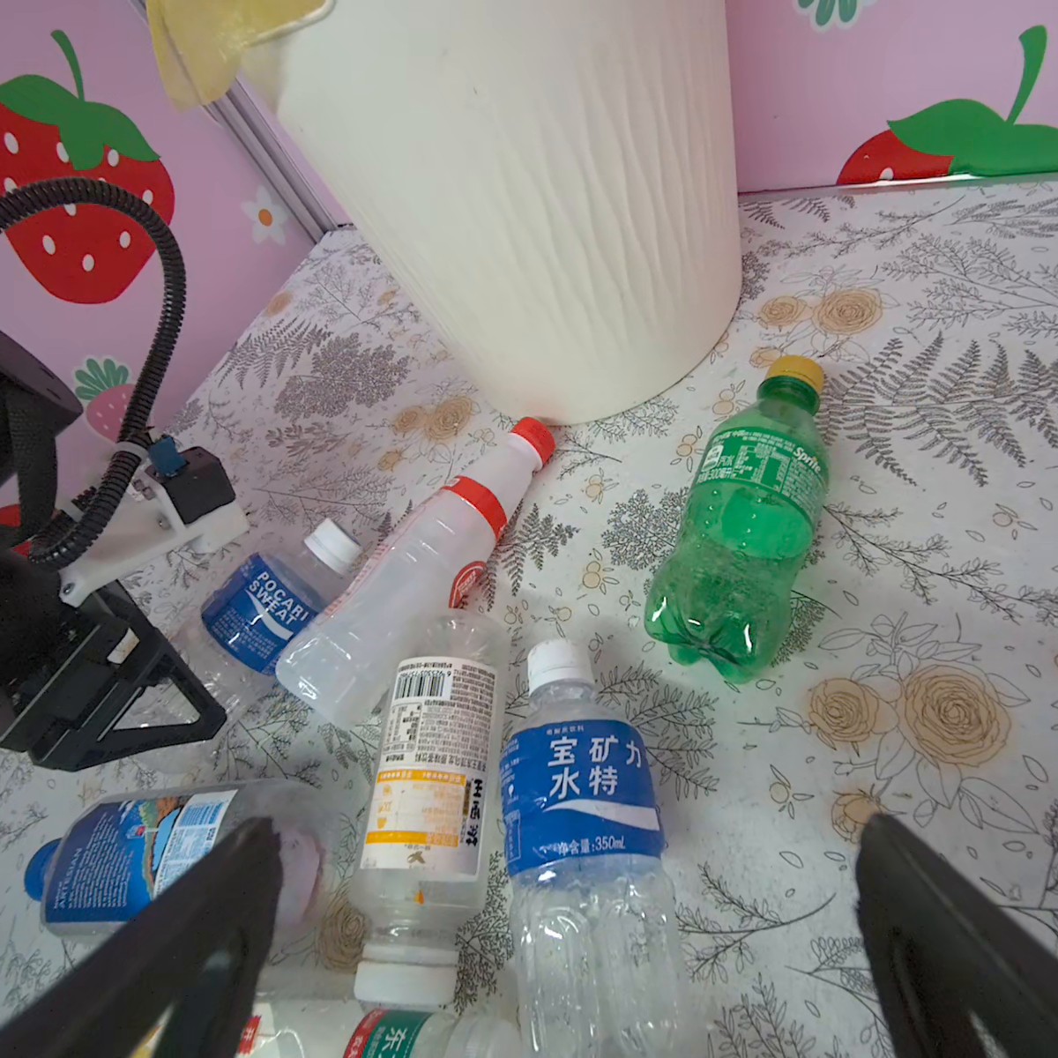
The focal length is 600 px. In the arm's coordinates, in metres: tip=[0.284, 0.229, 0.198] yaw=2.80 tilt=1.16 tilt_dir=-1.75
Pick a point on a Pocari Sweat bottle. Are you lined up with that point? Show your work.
Pocari Sweat bottle: at (264, 614)
Where the gripper would land, going straight down: (727, 947)
Gap right in the image ~ -0.227 m
Gap up in the image ~ 0.152 m
Image right, in the arm's axes = (cos(yaw), sin(yaw)) = (cos(2.80), sin(2.80)) = (-0.942, 0.335)
Image up, in the arm's axes = (-sin(yaw), cos(yaw)) = (-0.335, -0.942)
Move = gap right * image right + gap up * image up = -0.227 * (-0.942, 0.335) + 0.152 * (-0.335, -0.942) = (0.163, -0.219) m
Goal = tip + move = (0.284, 0.229) + (0.163, -0.219) = (0.447, 0.010) m
Length of the move = sqrt(0.163**2 + (-0.219)**2) = 0.273 m
Lined up (within 0.02 m)? 0.273 >= 0.02, so no
